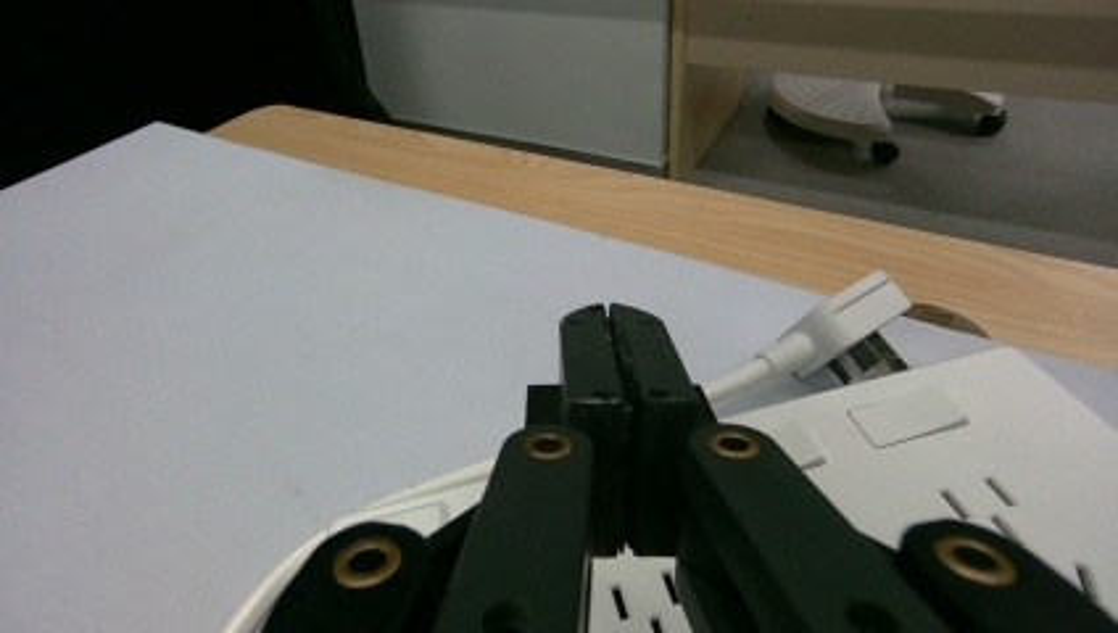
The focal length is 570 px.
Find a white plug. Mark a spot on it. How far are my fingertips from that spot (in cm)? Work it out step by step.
Where the fingertips would meet: at (603, 360), depth ≈ 11.2 cm
White plug: at (853, 315), depth ≈ 18.1 cm
Ahead = object depth - fingertip depth = 18.1 - 11.2 = 6.9 cm
Right of the fingertips ≈ 8.5 cm
Down from the fingertips ≈ -0.9 cm
Straight-line distance = sqrt(ahead^2 + right^2 + down^2) = sqrt(6.9^2 + 8.5^2 + (-0.9)^2) = 11.0 cm
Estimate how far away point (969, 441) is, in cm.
15.3
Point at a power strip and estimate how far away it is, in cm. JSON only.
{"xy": [953, 441], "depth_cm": 15.3}
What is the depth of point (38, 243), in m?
0.329
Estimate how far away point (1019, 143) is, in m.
1.486
